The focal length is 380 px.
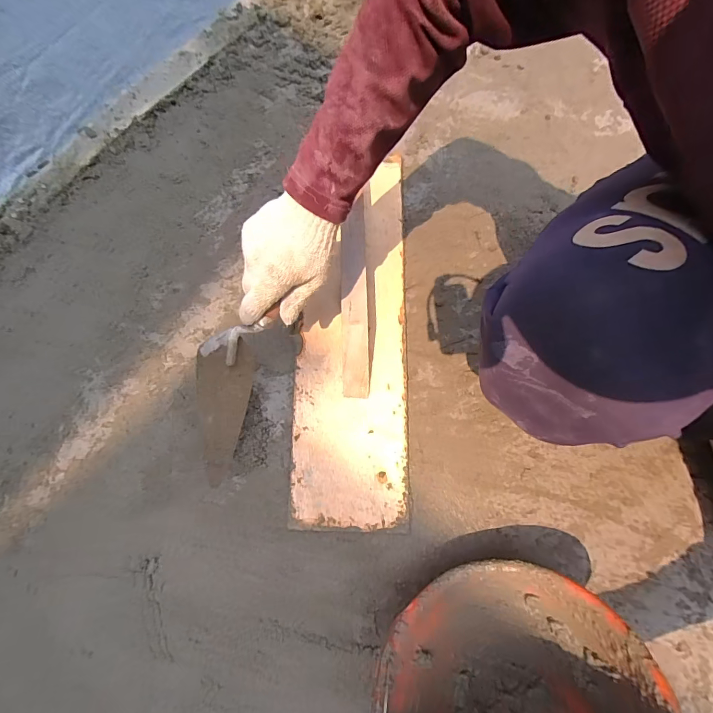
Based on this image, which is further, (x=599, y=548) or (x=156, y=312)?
(x=156, y=312)

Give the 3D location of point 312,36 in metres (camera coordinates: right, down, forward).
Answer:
(-0.081, -0.586, 0.696)

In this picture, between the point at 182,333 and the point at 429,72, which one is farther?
the point at 182,333

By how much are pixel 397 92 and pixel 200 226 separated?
1.286ft

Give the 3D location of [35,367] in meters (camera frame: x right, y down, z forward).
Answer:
(-0.443, 0.015, 0.524)

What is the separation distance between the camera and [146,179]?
0.596m

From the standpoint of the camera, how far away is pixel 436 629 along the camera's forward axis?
0.403 meters

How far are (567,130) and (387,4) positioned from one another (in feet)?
1.728

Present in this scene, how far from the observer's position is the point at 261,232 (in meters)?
0.384

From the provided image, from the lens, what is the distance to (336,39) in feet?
2.269

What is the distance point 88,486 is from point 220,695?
296 mm

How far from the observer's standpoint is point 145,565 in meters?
0.465

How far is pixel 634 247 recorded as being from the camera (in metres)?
0.182

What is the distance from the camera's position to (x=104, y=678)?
43.6cm

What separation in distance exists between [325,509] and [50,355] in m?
0.437

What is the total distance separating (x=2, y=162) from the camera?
1.899 ft

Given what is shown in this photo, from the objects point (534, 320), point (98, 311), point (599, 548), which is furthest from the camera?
point (98, 311)

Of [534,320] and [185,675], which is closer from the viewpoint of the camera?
[534,320]

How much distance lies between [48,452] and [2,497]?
0.072 m

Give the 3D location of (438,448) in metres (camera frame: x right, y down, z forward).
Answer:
(0.110, 0.124, 0.511)

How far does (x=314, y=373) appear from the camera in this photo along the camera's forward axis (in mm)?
526

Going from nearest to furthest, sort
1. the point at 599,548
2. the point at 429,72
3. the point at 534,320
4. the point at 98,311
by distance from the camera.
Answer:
the point at 534,320, the point at 429,72, the point at 599,548, the point at 98,311

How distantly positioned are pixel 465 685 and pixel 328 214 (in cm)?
52.9
